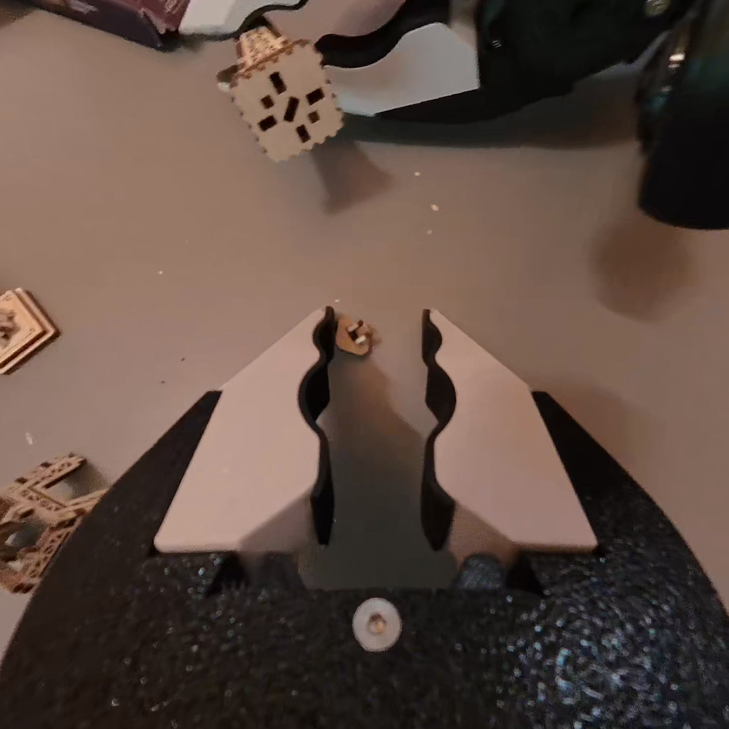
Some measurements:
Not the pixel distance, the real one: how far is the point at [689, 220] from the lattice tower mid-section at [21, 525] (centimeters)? The distance is about 20.2 centimeters.
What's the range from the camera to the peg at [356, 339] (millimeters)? 154 millimeters.
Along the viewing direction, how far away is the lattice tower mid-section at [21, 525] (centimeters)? Depth: 13.4 centimeters.
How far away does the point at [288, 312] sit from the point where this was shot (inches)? It's about 6.3 inches away.
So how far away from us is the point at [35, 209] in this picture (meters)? Close to 0.172 meters.
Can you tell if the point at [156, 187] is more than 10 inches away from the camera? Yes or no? no
